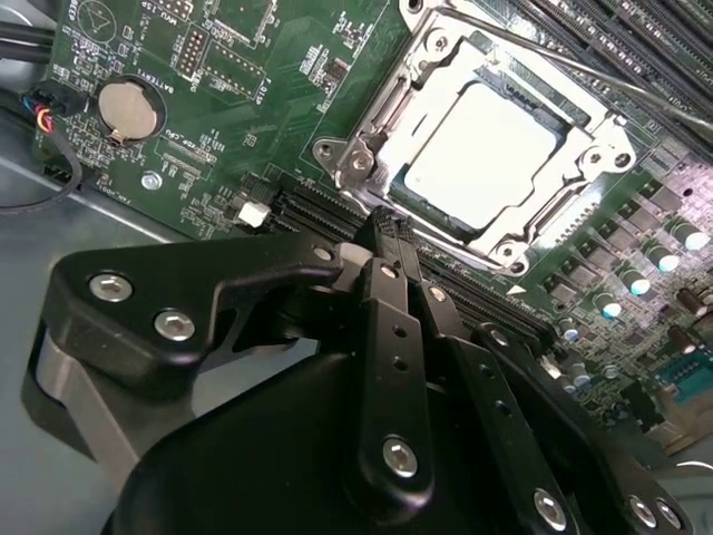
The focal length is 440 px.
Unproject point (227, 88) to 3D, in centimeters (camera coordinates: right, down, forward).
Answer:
(-4.4, -6.1, 15.3)

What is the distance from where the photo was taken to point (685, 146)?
15.8 centimetres

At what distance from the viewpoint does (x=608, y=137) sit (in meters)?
0.156

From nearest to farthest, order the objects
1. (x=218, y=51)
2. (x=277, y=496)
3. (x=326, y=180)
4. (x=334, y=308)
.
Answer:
(x=277, y=496), (x=334, y=308), (x=218, y=51), (x=326, y=180)

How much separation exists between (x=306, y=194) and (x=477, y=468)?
0.394 ft

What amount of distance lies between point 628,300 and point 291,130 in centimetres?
16.3

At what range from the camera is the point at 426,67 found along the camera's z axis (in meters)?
0.142

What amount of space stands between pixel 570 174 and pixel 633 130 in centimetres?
2.5

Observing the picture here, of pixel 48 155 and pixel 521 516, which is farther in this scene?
pixel 48 155

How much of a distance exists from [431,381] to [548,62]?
0.112m

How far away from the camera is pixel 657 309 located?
0.198 meters

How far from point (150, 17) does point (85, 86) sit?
0.117 ft

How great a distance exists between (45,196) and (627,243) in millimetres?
224

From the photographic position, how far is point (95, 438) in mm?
67

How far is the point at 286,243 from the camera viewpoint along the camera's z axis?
10.6 cm

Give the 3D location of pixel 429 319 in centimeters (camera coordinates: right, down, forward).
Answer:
(1.9, 1.4, 11.2)

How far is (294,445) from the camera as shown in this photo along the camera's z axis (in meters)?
0.065

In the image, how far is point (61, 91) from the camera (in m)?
0.149

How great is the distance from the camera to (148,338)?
6.5cm

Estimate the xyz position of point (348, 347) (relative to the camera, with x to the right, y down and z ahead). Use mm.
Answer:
(-1, 18, 95)

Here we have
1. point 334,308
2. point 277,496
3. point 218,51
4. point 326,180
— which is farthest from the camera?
point 326,180

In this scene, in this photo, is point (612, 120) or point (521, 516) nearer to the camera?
point (521, 516)
